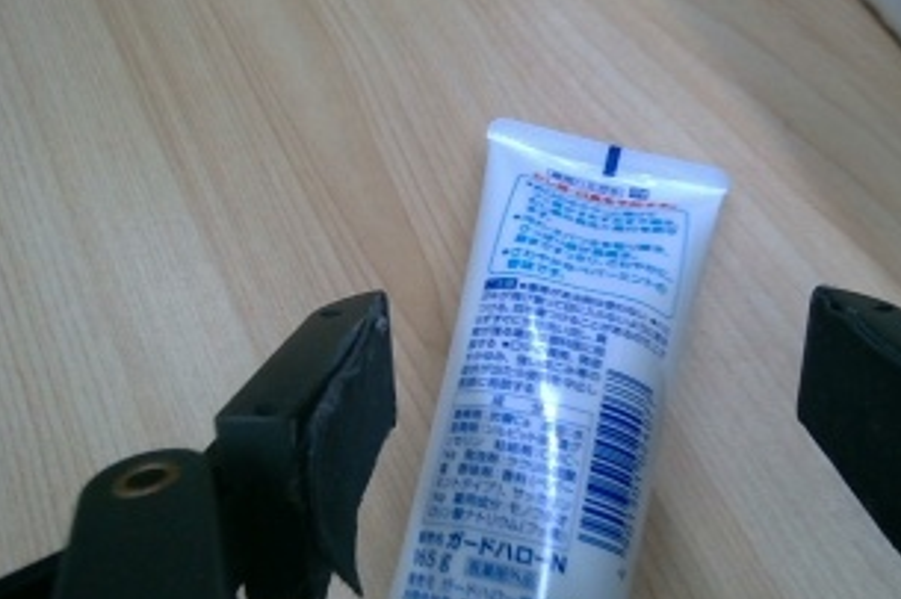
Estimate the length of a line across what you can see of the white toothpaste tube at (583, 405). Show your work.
Real size ~ 4.2 cm
Edge pixels: (448, 377), (657, 421)
Apparent size = sqrt((657 - 448)**2 + (421 - 377)**2) = 214 px
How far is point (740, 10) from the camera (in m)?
0.193
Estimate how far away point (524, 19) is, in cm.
18.8
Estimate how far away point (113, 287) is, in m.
0.153
